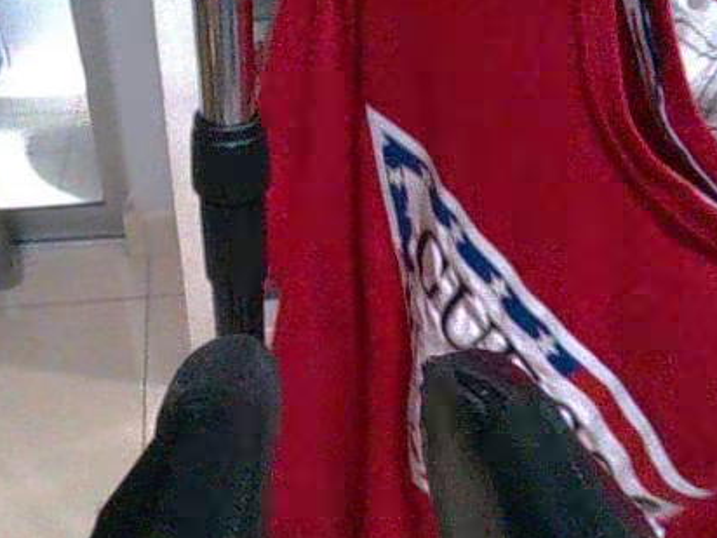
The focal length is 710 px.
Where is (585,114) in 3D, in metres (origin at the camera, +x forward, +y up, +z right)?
(0.280, 0.058, 0.086)

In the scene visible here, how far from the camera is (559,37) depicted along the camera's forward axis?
0.910ft

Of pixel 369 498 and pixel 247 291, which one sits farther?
pixel 369 498

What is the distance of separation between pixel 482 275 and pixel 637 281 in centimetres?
7.9

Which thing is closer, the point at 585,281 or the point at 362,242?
the point at 585,281

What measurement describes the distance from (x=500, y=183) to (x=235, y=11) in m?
0.14

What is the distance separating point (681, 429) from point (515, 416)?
0.25 m

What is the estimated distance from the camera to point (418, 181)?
0.37 meters

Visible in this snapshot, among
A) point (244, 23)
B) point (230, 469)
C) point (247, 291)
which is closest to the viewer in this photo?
point (230, 469)

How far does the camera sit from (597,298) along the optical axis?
1.005ft

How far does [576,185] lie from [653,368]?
81mm

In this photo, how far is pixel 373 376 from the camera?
455mm

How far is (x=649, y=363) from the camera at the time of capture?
296mm

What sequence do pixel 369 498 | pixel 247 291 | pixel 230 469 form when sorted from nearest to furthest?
pixel 230 469 → pixel 247 291 → pixel 369 498

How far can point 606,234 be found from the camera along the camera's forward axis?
293mm

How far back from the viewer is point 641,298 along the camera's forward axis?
0.29 meters

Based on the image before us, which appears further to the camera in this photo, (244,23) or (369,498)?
(369,498)

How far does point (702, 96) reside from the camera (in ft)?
0.97

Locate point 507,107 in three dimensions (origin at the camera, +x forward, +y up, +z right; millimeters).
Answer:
(304, 67, 61)

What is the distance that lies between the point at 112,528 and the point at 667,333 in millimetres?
264

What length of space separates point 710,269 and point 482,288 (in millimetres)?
107

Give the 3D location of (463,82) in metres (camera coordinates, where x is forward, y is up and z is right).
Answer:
(0.318, 0.080, 0.045)

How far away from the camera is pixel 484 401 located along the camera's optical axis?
0.267 ft
